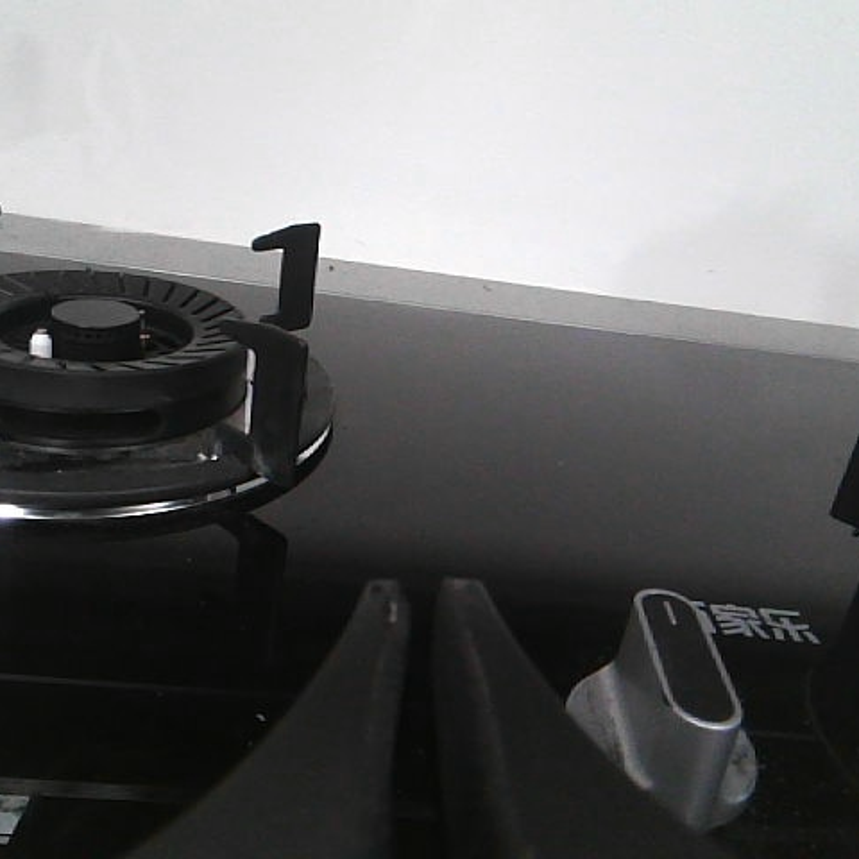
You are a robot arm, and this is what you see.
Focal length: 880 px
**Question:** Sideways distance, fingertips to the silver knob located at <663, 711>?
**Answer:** Probably 4.8 cm to the right.

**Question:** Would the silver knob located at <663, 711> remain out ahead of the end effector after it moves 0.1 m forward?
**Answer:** No

